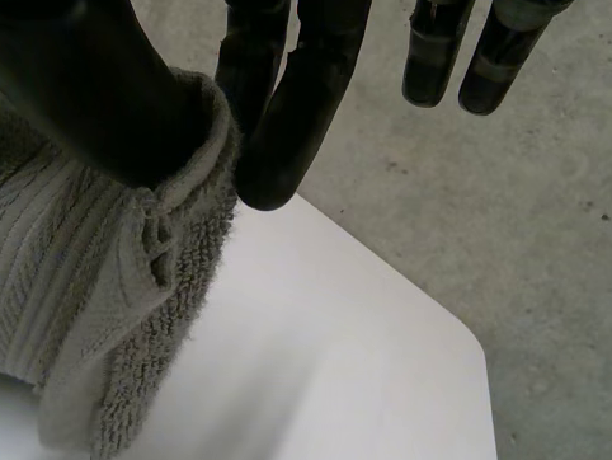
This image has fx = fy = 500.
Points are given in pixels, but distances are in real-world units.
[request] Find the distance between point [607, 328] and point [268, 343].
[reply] 475 millimetres.
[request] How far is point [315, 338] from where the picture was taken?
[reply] 440 millimetres.
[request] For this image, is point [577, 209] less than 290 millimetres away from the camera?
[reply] No.
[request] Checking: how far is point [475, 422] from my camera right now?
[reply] 495 millimetres.
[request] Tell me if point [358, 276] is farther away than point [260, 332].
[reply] Yes.
